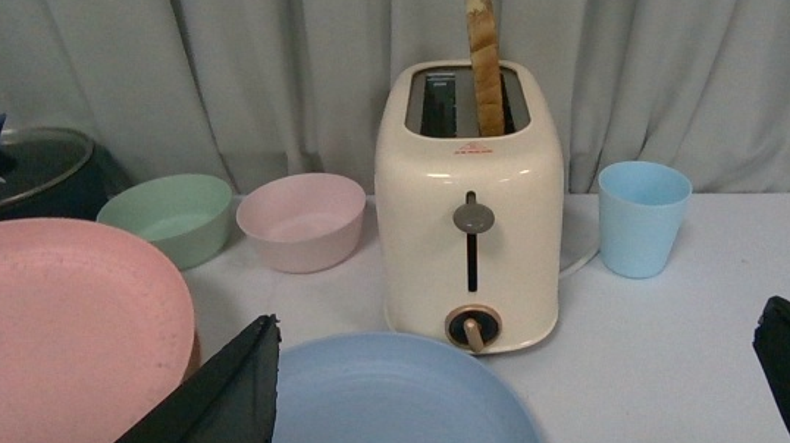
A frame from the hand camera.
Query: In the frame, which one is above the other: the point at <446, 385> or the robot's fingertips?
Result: the robot's fingertips
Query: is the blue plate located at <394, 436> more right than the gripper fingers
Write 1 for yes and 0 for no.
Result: 0
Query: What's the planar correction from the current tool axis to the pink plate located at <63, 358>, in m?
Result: left by 0.268 meters, down by 0.227 meters
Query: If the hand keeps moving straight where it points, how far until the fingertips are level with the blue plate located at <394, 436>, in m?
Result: 0.167 meters
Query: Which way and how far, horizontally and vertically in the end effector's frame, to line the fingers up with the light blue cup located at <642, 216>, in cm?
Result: right by 14.7 centimeters, down by 18.5 centimeters
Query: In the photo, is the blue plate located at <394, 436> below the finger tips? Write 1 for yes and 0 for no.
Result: 1
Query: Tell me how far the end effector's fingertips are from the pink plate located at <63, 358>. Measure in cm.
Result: 40.7 centimeters
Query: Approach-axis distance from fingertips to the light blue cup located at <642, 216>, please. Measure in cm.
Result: 31.9 centimeters
